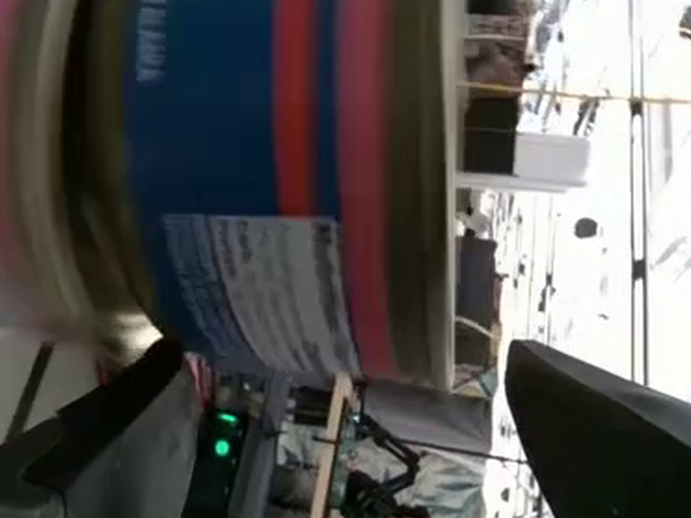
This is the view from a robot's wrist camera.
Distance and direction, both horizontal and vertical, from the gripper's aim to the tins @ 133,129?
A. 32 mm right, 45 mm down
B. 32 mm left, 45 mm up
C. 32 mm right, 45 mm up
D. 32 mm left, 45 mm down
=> B
